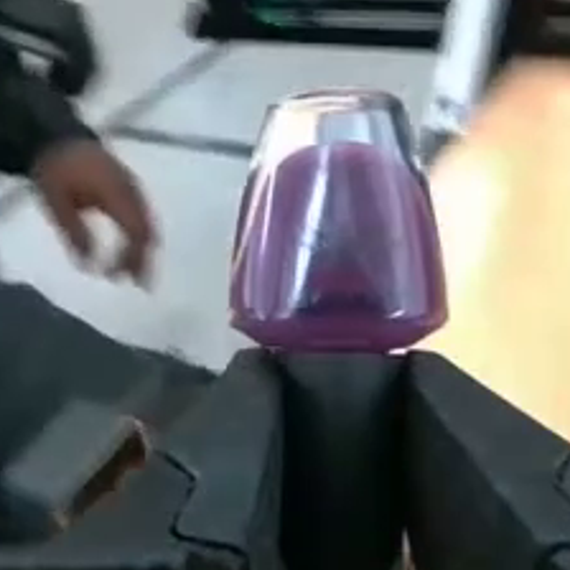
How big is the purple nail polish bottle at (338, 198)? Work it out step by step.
True size ≈ 3.2 cm
Endpoints: (338, 92), (338, 349)
Size in pixels = 349 − 92 = 257 px
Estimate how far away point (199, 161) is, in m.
2.332
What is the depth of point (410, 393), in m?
0.092
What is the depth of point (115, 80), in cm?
298.2
